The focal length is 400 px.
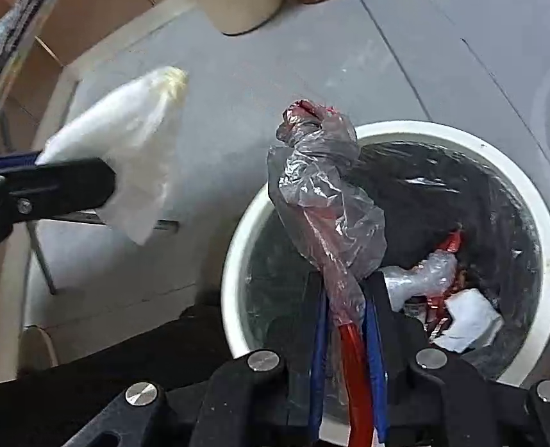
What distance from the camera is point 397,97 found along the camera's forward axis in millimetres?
667

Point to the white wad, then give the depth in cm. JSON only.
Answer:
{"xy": [130, 149], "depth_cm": 14.5}

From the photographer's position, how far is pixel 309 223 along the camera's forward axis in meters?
0.13

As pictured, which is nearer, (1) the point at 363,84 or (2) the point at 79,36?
(1) the point at 363,84

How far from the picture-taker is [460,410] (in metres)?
0.06

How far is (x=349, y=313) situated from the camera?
0.352 ft

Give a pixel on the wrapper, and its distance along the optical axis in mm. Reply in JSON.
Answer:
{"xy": [329, 200], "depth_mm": 129}

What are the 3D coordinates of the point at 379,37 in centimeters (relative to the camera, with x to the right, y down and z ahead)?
(21.5, -39.6, 75.5)

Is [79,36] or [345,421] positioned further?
[79,36]

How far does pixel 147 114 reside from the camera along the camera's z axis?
148 millimetres

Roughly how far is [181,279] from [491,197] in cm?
55.9

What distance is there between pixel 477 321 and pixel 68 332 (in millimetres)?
814

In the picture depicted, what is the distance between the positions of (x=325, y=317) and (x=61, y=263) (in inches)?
38.35

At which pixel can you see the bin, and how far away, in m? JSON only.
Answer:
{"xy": [547, 226], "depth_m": 0.222}

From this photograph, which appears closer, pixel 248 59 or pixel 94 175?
pixel 94 175

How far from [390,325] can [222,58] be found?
0.99 metres

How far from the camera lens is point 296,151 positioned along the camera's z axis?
14.6 centimetres

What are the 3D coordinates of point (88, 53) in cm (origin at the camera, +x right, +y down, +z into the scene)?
(-72.9, -60.4, 127.0)

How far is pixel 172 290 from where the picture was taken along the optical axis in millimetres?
703

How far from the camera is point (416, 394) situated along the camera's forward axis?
7.6 cm
